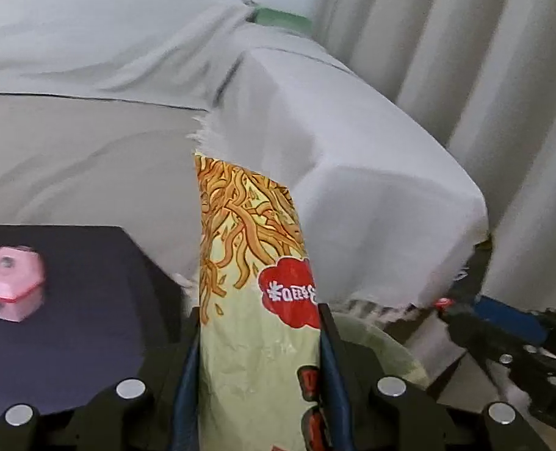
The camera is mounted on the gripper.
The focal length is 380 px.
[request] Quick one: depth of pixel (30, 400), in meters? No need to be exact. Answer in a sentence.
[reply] Looking through the camera, pixel (30, 400) is about 0.21 m away.
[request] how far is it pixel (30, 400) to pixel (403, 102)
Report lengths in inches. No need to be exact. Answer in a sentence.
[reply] The real-world distance between pixel (30, 400) and pixel (403, 102) is approximately 27 in.
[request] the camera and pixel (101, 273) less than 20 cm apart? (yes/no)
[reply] No
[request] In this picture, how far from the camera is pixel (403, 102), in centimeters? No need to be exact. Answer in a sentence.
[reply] In camera coordinates, pixel (403, 102) has a depth of 63 cm.
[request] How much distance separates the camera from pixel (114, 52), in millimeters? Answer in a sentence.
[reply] Pixel (114, 52) has a depth from the camera of 743 mm.
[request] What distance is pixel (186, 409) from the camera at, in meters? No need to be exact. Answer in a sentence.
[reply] The range from the camera to pixel (186, 409) is 0.08 m.
